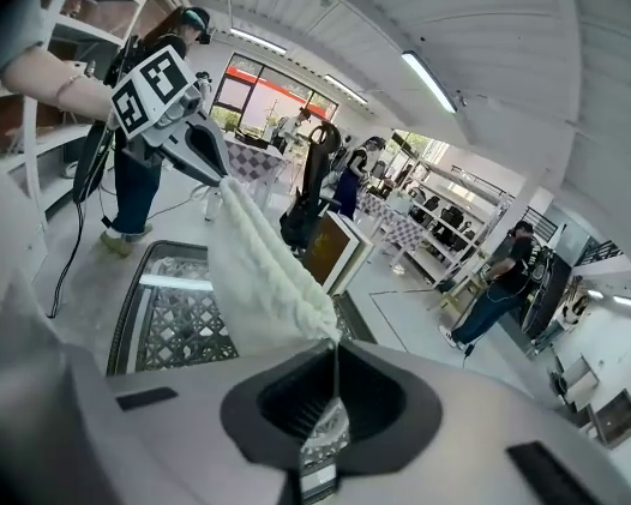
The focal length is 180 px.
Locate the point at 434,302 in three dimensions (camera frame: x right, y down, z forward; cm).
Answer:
(178.6, 77.9, 232.5)

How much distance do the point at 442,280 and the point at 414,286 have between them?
0.708 meters

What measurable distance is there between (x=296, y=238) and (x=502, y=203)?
3.024 m

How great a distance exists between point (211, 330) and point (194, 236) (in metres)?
1.363

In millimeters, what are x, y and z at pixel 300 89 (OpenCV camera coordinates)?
(-590, -4786, 4279)

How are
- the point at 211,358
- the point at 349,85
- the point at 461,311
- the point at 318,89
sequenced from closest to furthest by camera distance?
the point at 211,358 → the point at 461,311 → the point at 349,85 → the point at 318,89

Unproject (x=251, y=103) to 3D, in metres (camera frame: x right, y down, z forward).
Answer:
(-1.966, -4.224, 4.262)

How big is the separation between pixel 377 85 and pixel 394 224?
11.231 ft

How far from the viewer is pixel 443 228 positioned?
10.691 feet

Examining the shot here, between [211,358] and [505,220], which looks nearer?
[211,358]

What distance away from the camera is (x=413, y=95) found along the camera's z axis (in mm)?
2484

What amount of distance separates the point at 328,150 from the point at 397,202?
5.458 ft

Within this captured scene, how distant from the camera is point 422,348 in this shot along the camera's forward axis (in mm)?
1484

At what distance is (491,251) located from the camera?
2232mm

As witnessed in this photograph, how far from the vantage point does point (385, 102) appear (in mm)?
3284

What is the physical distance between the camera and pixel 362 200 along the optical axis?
268.5 cm

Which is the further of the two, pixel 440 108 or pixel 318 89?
pixel 318 89

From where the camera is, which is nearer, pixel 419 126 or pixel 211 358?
pixel 211 358

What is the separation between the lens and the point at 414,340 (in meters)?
1.551

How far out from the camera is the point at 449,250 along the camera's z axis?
3051 millimetres

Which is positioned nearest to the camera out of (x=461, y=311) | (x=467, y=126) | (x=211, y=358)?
(x=211, y=358)

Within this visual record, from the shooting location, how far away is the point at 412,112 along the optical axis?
3140 mm

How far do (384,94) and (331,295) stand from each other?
475.4 cm
